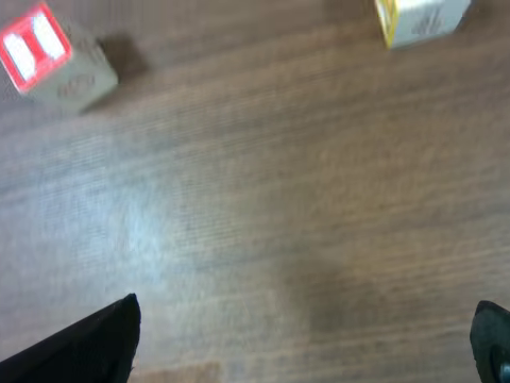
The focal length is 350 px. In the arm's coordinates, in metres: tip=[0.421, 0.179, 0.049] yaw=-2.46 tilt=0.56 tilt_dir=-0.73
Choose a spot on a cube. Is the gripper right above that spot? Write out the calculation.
Cube: at (60, 70)
Spot straight below the gripper: (318, 286)
Offset right in the picture ≈ -0.109 m
Offset up in the picture ≈ 0.091 m
Picture right, in the arm's axes = (cos(yaw), sin(yaw)) = (cos(-2.46), sin(-2.46)) = (-0.777, -0.630)
Picture up, in the arm's axes = (-sin(yaw), cos(yaw)) = (0.630, -0.777)
Move = offset right × picture right + offset up × picture up = -0.109 × (-0.777, -0.630) + 0.091 × (0.630, -0.777) = (0.142, -0.002) m
Goal = tip + move = (0.421, 0.179) + (0.142, -0.002) = (0.563, 0.177) m
Distance to move = √(0.142² + (-0.002)²) = 0.142 m
Lined up (within 0.02 m)? 0.142 ≥ 0.02, so no
